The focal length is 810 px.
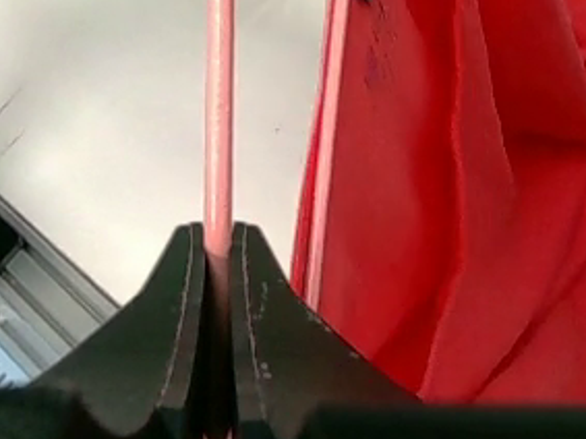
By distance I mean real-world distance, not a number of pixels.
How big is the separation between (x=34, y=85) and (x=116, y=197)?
17.0 cm

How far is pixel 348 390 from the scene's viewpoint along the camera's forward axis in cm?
7.8

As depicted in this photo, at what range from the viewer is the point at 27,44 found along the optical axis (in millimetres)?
812

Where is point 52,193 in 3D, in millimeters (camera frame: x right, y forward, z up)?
(-223, 736, 24)

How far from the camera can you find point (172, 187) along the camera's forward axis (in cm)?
70.9

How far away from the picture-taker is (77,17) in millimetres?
809

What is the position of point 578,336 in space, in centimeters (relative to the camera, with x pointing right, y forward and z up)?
(18.4, 55.0, -7.5)

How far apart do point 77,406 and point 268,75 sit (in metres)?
0.708

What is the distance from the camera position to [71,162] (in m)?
0.744

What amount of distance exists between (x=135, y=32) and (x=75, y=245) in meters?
0.226

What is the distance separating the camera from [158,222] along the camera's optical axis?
2.297 ft

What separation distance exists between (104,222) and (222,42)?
60.8cm

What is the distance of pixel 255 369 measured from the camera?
0.082 meters

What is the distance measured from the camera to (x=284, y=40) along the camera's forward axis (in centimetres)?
74.1

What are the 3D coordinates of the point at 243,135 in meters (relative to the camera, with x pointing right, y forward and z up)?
(-0.045, 0.713, 0.075)

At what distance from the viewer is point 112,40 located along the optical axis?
788 millimetres
